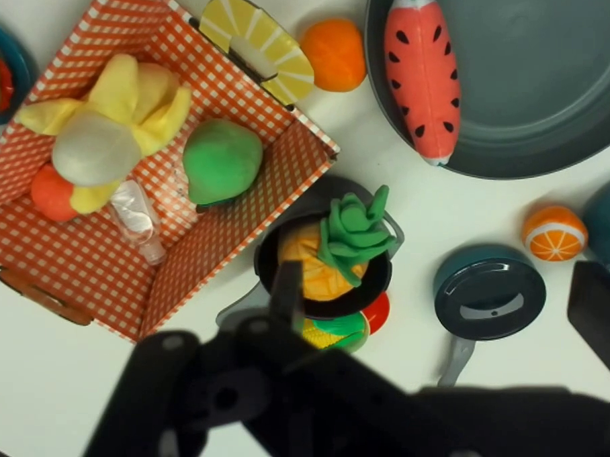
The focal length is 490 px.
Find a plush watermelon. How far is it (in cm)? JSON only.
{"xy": [417, 43], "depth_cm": 35.1}
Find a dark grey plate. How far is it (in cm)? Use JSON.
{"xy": [572, 41], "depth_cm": 40.3}
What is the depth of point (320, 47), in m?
0.369
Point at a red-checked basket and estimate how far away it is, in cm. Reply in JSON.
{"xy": [70, 264], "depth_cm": 43.3}
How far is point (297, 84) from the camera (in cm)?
31.7
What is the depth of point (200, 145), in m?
0.381
